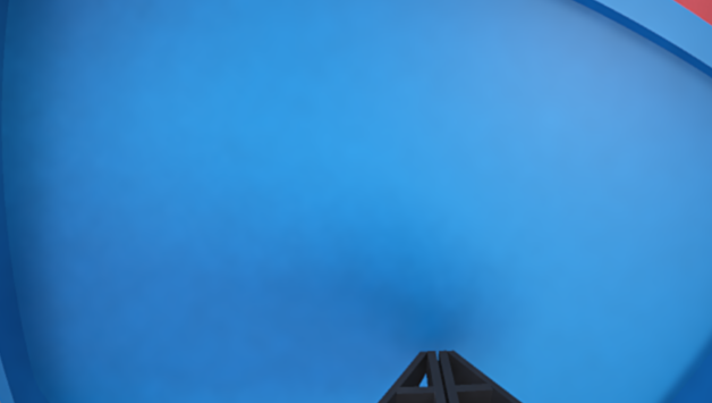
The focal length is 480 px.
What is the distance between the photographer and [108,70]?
7.9 cm

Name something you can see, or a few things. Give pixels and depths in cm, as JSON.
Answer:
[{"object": "tray", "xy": [364, 201], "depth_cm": 9.0}]

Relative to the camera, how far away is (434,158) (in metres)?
0.086

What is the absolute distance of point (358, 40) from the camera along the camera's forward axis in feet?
0.252

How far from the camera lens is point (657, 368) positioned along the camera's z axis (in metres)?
0.110

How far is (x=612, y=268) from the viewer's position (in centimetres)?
9.6

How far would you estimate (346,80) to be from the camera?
8.0cm
